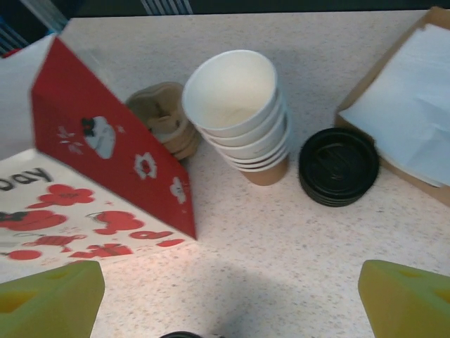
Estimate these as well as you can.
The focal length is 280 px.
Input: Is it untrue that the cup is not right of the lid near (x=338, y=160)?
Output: No.
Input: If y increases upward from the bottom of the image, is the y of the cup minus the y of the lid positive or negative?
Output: Positive.
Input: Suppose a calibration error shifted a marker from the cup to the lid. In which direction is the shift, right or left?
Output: Right.
